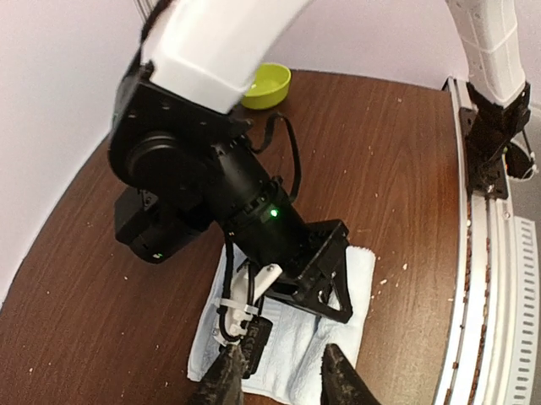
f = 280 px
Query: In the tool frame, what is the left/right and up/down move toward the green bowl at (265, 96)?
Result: left by 1.0 inches / up by 3.0 inches
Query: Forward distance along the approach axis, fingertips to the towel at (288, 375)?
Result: 4.0 inches
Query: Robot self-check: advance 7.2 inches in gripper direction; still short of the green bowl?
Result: yes
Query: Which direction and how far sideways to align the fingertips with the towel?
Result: right by 0.4 inches
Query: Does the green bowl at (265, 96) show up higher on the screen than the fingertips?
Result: yes
